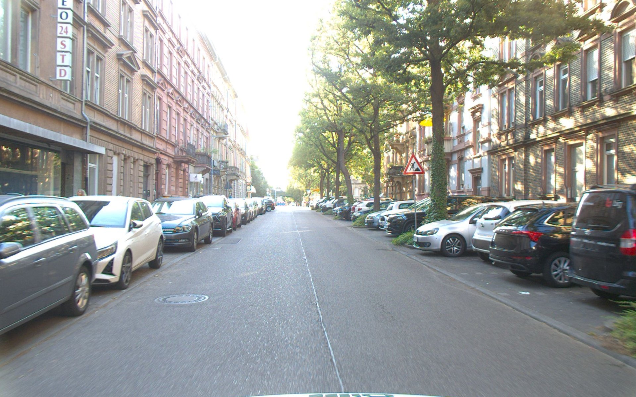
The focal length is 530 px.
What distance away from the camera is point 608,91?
20146 millimetres

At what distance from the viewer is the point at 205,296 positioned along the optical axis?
8277 millimetres

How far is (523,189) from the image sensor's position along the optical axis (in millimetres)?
27052

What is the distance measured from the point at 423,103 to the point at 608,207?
17.9m

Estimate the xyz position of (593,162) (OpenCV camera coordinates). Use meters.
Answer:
(10.66, -1.23, 21.07)

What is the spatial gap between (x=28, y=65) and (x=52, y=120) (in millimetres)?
1923

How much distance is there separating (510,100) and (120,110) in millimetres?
20250

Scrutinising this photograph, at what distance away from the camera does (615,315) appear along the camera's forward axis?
6189mm

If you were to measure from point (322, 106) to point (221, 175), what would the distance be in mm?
19414

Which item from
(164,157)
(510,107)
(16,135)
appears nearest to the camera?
(16,135)

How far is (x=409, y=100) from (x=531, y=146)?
26.3 feet

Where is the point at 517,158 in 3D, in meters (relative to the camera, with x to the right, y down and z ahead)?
(10.05, -1.80, 27.64)

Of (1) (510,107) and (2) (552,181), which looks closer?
(2) (552,181)

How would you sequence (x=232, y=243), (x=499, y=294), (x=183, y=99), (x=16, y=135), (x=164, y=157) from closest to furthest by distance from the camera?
(x=499, y=294) < (x=16, y=135) < (x=232, y=243) < (x=164, y=157) < (x=183, y=99)

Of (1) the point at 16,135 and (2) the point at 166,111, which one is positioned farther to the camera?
(2) the point at 166,111

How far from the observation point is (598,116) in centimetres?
2080

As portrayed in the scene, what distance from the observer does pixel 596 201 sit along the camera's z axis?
801cm

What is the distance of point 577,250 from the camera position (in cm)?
824

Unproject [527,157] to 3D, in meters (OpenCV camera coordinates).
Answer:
(10.27, -1.82, 26.91)

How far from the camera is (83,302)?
6.93 meters

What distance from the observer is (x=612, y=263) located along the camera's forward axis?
7396 millimetres

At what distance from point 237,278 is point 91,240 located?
332 centimetres

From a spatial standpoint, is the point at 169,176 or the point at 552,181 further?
the point at 169,176
